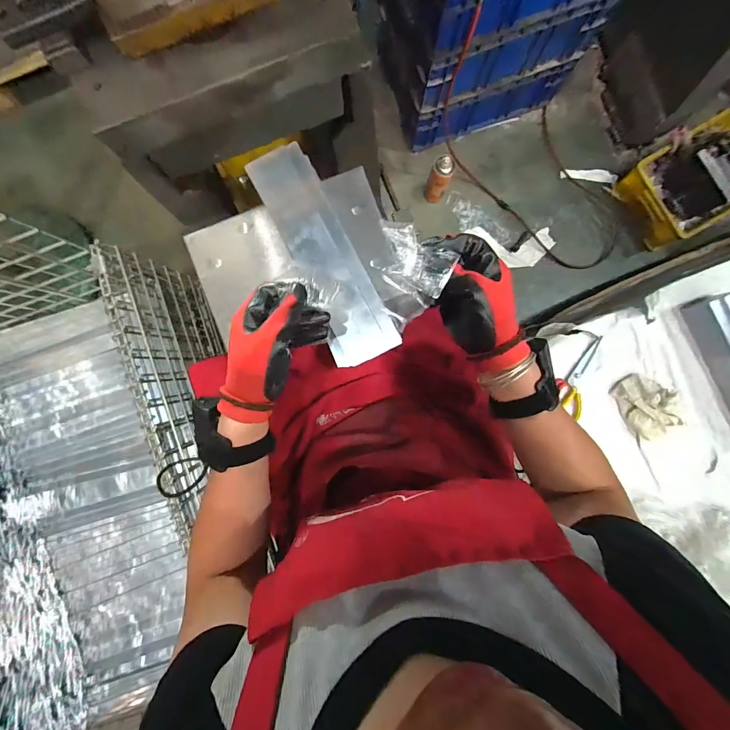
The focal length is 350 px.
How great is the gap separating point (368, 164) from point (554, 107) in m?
0.867

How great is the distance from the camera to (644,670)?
0.174 m

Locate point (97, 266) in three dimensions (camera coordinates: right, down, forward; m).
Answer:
(-0.495, -0.182, 0.641)

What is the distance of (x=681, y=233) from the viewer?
108.7 centimetres

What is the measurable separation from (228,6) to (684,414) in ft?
3.502

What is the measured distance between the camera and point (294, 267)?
482 mm

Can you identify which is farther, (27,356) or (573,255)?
(573,255)

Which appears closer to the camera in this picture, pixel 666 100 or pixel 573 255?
pixel 666 100

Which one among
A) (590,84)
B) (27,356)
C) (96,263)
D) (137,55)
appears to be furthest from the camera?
(590,84)

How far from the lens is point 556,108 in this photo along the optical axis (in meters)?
1.185

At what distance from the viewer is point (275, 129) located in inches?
22.36

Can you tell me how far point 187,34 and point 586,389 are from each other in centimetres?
96.6

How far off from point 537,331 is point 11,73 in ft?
5.656

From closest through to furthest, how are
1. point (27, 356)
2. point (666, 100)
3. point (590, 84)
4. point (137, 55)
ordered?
point (137, 55), point (27, 356), point (666, 100), point (590, 84)

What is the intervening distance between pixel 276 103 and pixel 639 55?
1218 mm

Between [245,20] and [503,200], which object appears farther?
[503,200]

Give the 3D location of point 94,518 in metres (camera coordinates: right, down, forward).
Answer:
(-0.732, 0.415, 0.939)

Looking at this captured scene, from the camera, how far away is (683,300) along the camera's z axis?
771 mm

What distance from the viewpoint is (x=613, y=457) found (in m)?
0.824

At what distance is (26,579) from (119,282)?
69.0 cm

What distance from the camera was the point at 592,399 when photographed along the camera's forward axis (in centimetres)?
81.7

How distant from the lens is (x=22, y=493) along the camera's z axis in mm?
805

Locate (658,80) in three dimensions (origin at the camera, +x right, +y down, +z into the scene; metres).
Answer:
(0.863, -0.836, 1.019)
